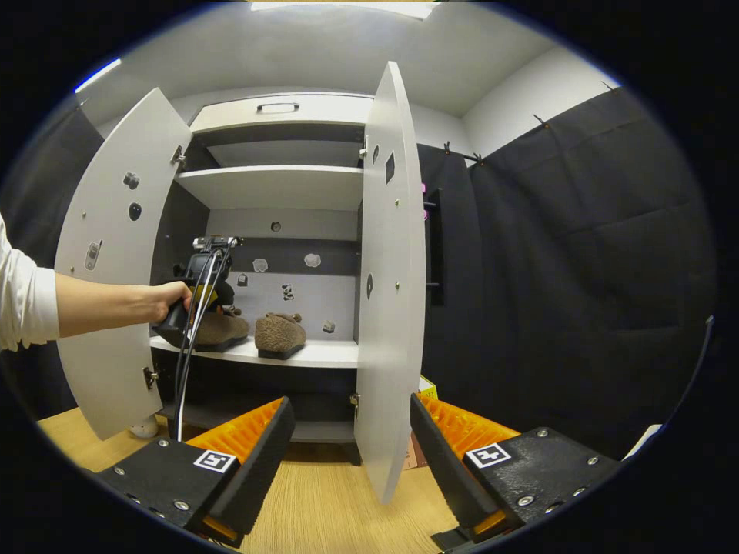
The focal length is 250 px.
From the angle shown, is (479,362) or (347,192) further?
(479,362)

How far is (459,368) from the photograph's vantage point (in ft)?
2.976

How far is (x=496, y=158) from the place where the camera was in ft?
3.243

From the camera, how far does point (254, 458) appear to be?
0.068m

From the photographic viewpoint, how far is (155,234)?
377mm

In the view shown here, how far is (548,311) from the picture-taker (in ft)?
2.348

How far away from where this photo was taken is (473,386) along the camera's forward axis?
900 mm

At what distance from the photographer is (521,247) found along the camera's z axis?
857 millimetres

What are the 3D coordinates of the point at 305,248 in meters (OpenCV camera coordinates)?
(-0.203, -0.106, 0.763)

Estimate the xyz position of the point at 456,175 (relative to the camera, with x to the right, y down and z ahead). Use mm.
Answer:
(448, -582, 1089)

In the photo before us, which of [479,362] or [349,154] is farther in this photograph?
[479,362]

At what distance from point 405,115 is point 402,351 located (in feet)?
1.020

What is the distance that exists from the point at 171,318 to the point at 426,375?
891 mm

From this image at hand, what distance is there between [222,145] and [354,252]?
1.884 feet

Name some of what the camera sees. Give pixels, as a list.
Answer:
- wooden floor (322, 515)

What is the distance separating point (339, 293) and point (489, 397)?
803 millimetres

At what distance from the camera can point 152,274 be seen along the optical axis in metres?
0.383
